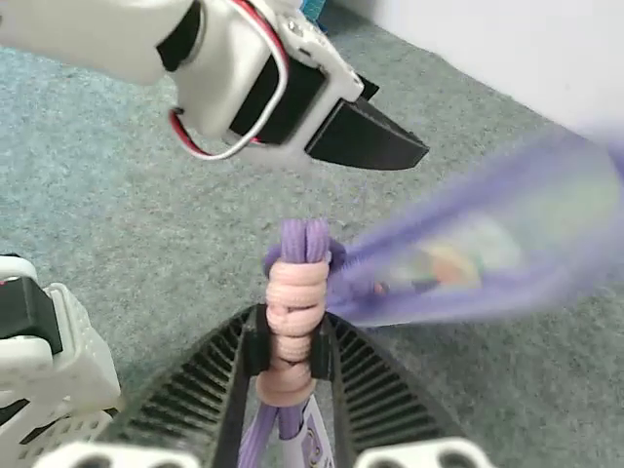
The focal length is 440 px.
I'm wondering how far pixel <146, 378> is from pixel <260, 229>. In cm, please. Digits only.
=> 14.9
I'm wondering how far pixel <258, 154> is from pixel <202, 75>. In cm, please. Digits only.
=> 3.3
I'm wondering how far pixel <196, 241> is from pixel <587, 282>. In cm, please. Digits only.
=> 33.6
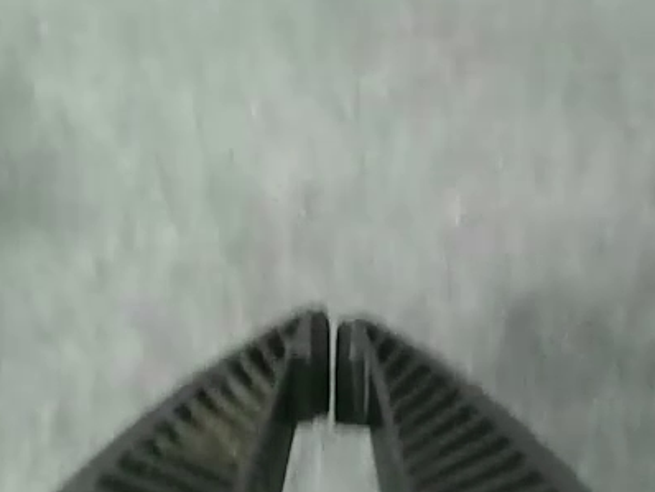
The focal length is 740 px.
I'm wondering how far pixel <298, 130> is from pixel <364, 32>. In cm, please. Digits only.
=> 5.4
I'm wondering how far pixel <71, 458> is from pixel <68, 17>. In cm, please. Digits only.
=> 17.8
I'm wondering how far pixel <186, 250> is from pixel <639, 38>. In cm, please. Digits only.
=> 19.2
